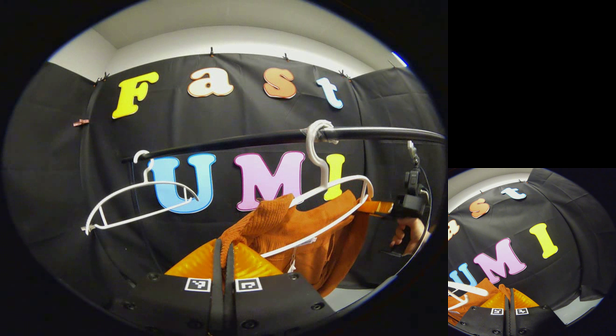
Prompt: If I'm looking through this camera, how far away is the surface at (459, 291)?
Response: 15.7 inches

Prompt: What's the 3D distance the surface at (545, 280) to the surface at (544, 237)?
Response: 15.5 inches

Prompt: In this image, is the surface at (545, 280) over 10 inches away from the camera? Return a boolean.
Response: true

